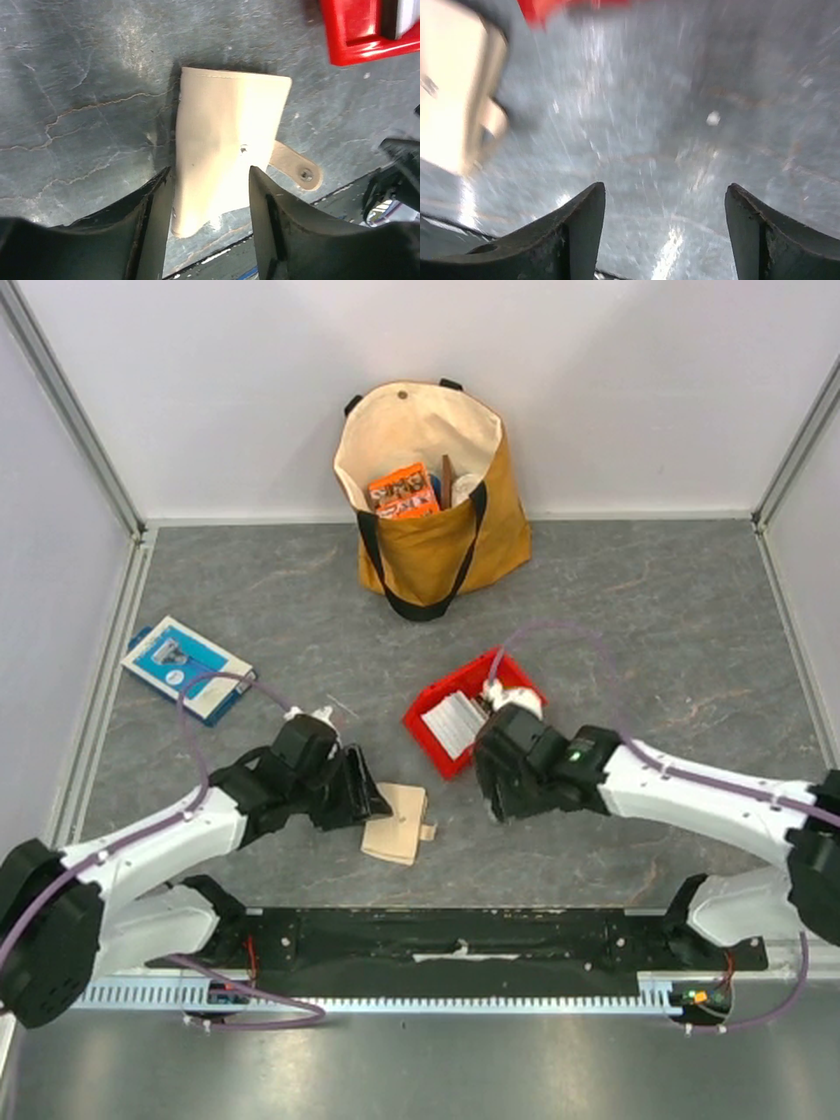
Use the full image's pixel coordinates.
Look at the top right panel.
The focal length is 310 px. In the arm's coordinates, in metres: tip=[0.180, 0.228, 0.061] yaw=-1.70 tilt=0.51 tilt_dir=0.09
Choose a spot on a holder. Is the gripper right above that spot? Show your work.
Holder: at (451, 107)
Where the gripper would land: (673, 151)
Error right in the picture ~ -0.132 m
Error up in the picture ~ 0.031 m
Picture right, in the arm's axes = (cos(yaw), sin(yaw)) = (cos(-1.70), sin(-1.70)) = (-0.129, -0.992)
Picture up, in the arm's axes = (-sin(yaw), cos(yaw)) = (0.992, -0.129)
Move = error right * picture right + error up * picture up = -0.132 * (-0.129, -0.992) + 0.031 * (0.992, -0.129) = (0.048, 0.127) m
Target = tip + move = (0.180, 0.228) + (0.048, 0.127) = (0.228, 0.355) m
Length of the move = sqrt(0.048**2 + 0.127**2) = 0.136 m
Lined up (within 0.02 m)? 0.136 >= 0.02, so no
